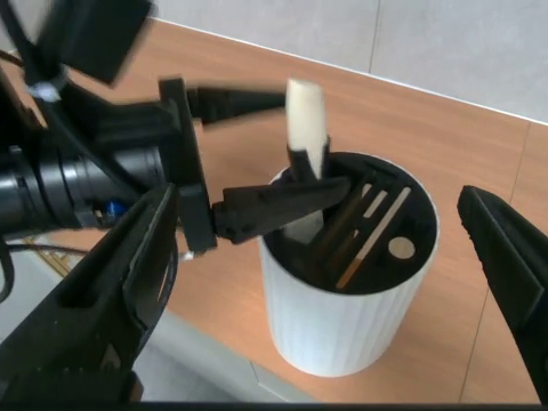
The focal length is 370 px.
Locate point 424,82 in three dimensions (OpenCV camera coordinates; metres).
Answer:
(0.274, -0.224, 0.660)

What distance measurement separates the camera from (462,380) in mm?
366

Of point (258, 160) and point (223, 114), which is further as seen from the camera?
point (258, 160)

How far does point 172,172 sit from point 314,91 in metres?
0.123

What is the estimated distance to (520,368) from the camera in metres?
0.366

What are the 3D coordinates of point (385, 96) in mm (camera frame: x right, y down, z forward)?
(212, -207, 693)

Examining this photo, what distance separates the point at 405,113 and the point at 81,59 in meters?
0.571

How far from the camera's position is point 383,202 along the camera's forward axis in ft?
1.087

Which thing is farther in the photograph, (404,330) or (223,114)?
(404,330)

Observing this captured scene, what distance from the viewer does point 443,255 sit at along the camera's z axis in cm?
45.8

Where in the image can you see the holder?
[347, 308]

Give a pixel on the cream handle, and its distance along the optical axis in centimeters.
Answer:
(306, 114), 29.6 centimeters

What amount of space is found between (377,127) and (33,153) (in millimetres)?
529

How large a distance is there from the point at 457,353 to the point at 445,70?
1.534ft

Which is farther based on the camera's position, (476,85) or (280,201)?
(476,85)

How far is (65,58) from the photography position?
0.202 m

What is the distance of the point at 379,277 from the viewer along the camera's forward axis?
296 mm

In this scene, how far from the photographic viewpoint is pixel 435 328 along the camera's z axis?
1.323 feet

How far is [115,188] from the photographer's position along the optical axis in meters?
0.234
